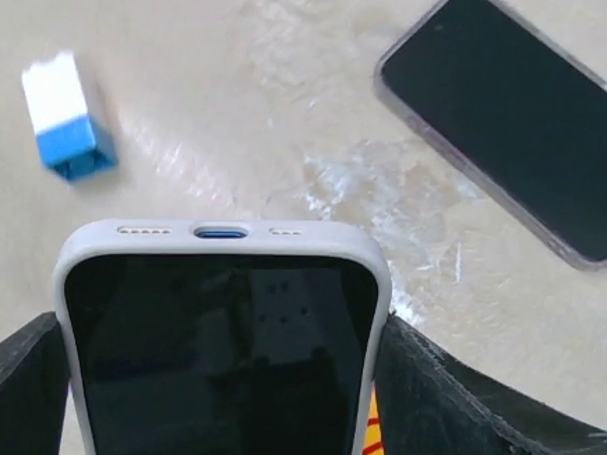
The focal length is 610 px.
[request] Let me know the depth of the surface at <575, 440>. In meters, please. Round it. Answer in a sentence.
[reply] The z-distance from the camera to the surface at <575, 440> is 0.08 m.
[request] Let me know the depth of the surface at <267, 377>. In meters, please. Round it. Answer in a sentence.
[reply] The z-distance from the camera to the surface at <267, 377> is 0.15 m.
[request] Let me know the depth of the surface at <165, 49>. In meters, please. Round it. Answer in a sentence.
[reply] The z-distance from the camera to the surface at <165, 49> is 0.35 m.
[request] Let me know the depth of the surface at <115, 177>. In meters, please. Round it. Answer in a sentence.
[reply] The z-distance from the camera to the surface at <115, 177> is 0.34 m.
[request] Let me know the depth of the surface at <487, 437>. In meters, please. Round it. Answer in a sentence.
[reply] The z-distance from the camera to the surface at <487, 437> is 0.08 m.
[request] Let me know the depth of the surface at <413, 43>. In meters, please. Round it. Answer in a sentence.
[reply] The z-distance from the camera to the surface at <413, 43> is 0.33 m.
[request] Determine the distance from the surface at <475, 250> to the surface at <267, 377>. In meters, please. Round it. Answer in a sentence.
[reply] Going straight from the surface at <475, 250> to the surface at <267, 377> covers 0.19 m.
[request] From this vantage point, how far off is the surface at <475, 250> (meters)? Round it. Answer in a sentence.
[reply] In this image, the depth of the surface at <475, 250> is roughly 0.31 m.
